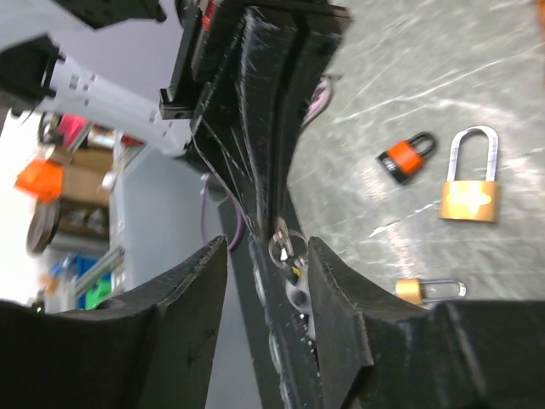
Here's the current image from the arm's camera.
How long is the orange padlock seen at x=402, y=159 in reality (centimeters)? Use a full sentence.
The overall length of the orange padlock seen at x=402, y=159 works out to 7 cm.
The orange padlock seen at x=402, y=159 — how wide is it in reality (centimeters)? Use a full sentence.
Edge to edge, the orange padlock seen at x=402, y=159 spans 4 cm.
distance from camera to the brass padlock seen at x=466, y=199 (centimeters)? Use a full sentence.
The brass padlock seen at x=466, y=199 lies at roughly 37 cm from the camera.
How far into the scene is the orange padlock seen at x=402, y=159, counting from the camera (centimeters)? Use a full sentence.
The camera sees the orange padlock seen at x=402, y=159 at a depth of 43 cm.
